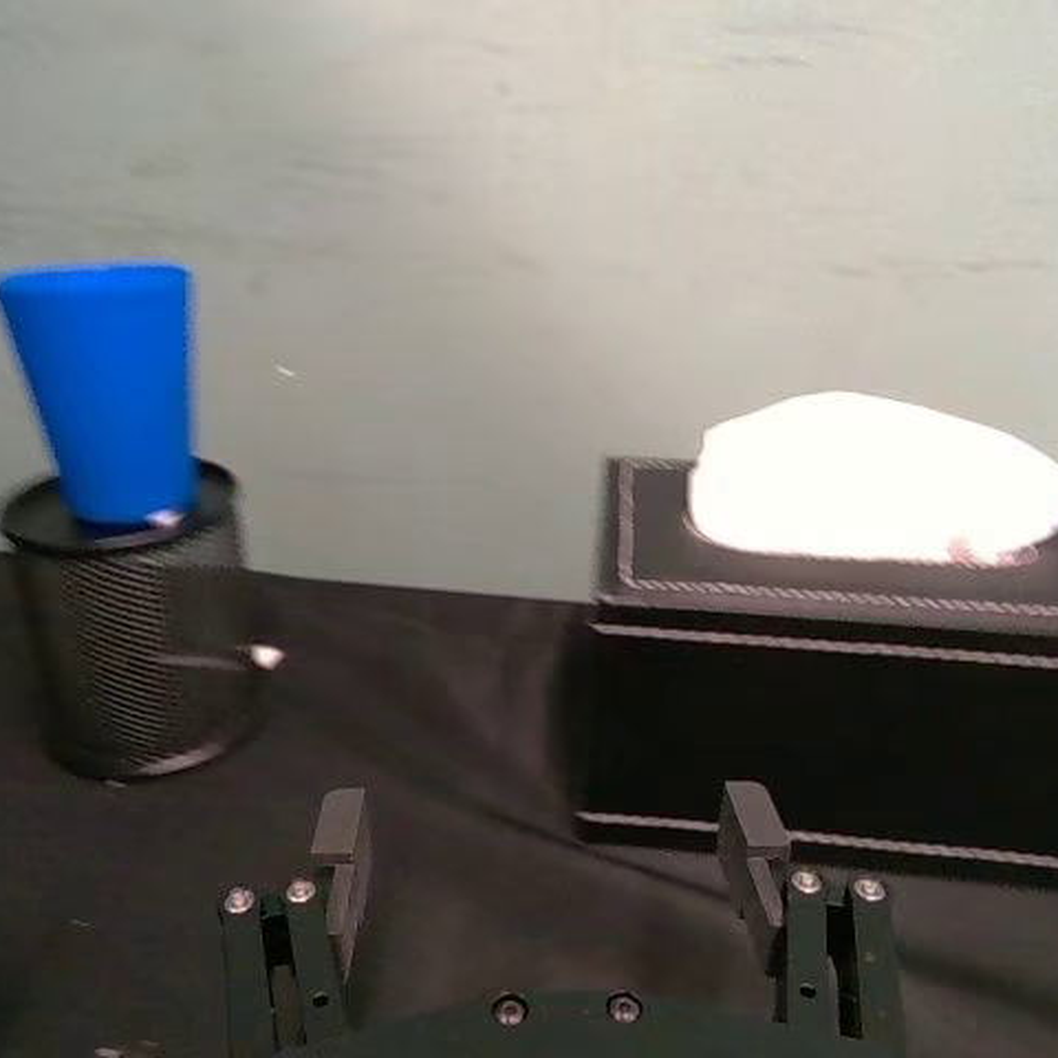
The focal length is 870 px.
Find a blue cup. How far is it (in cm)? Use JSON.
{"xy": [98, 331], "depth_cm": 26.3}
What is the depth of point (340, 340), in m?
0.686
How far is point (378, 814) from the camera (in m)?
0.304
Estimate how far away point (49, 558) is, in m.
0.278
